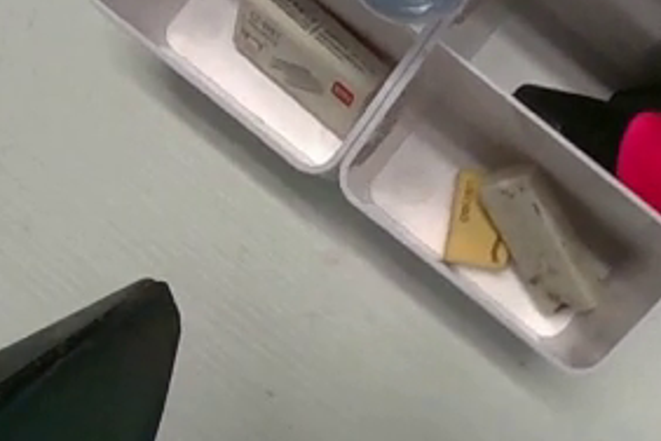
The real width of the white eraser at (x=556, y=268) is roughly 22 millimetres.
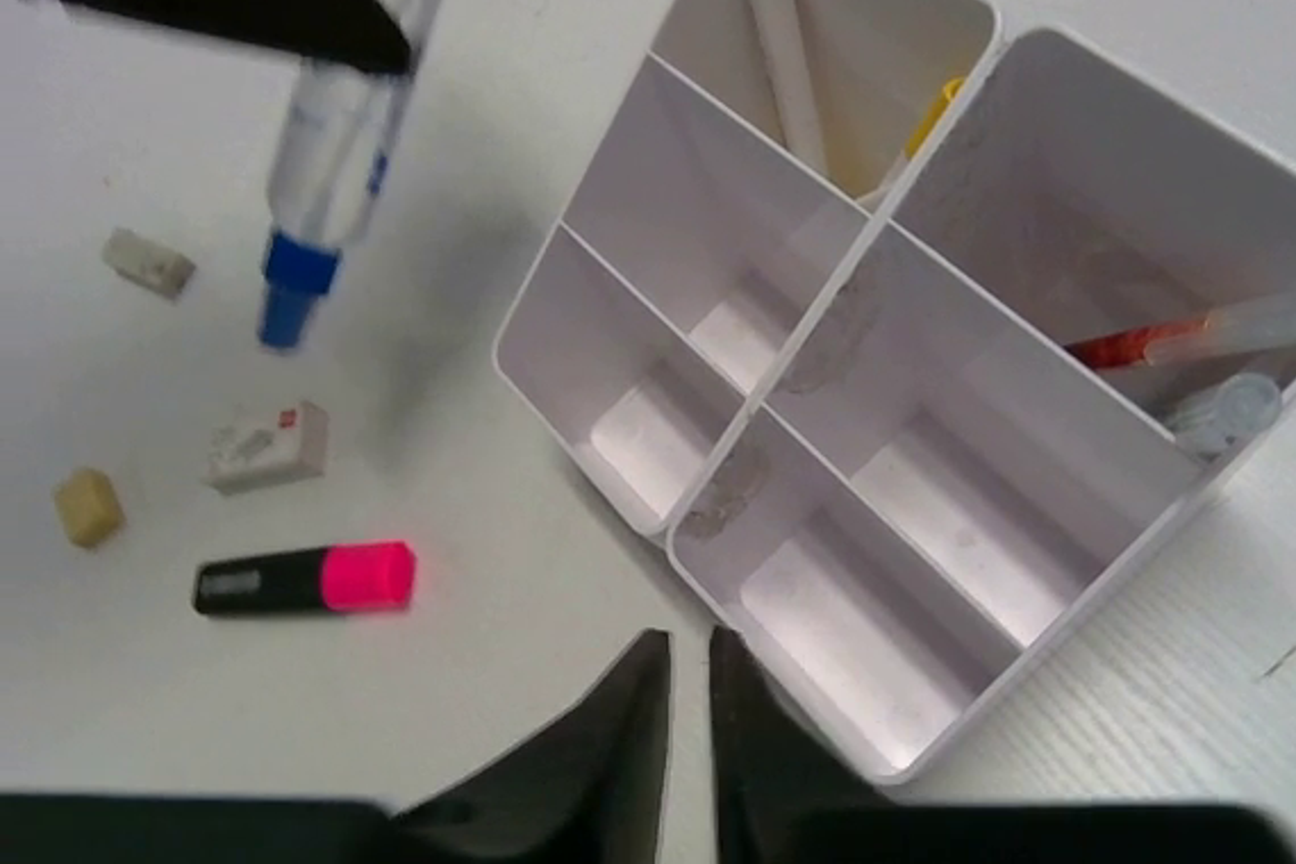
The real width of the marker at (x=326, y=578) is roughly 26 millimetres.
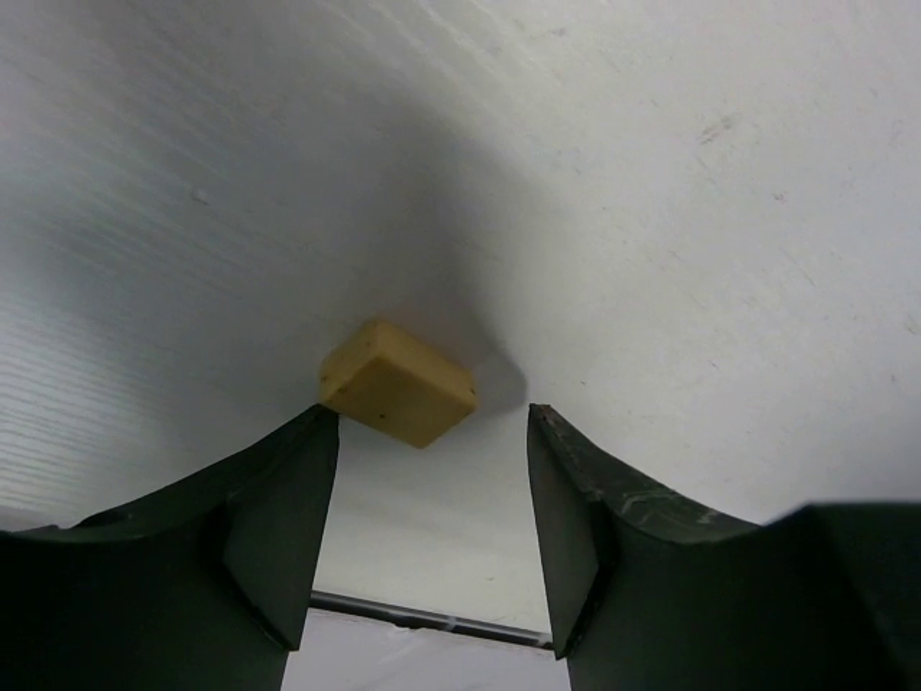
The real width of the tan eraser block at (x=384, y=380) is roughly 24 millimetres.
